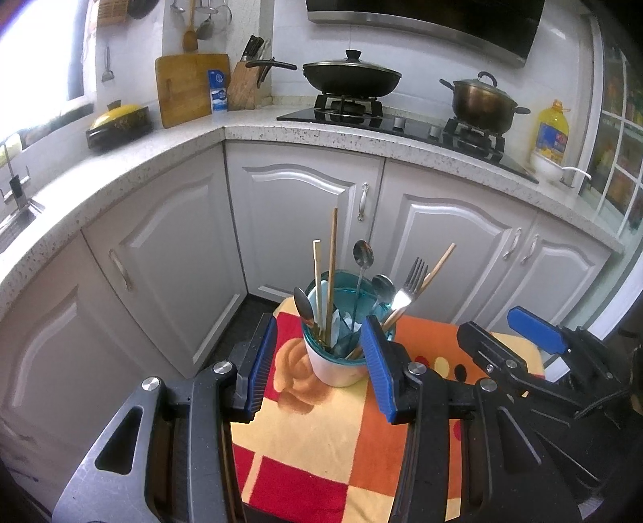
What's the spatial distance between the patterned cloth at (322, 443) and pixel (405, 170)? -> Approximately 0.566 m.
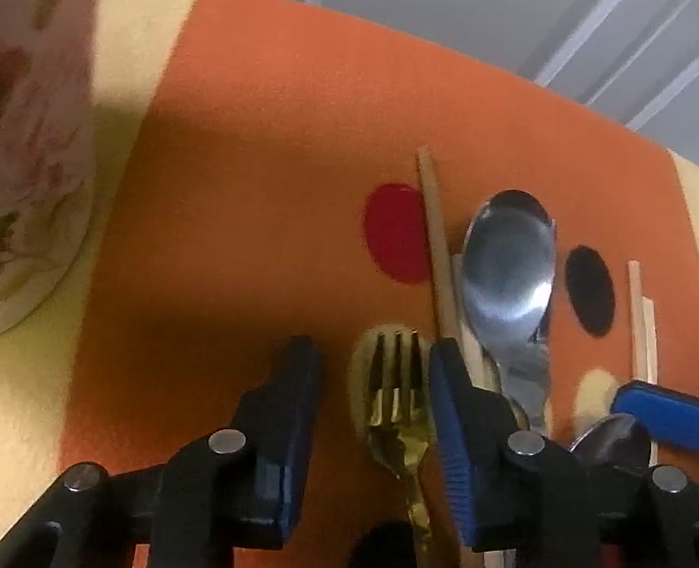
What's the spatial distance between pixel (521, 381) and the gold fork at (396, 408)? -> Approximately 0.044 m.
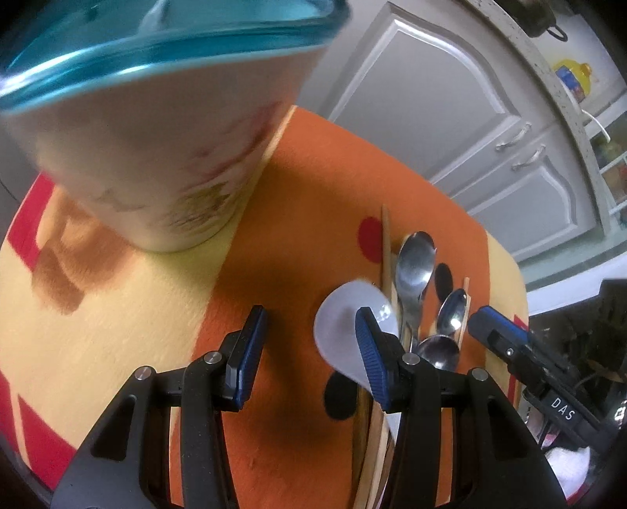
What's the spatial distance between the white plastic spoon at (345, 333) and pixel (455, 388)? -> Approximately 0.071 m.
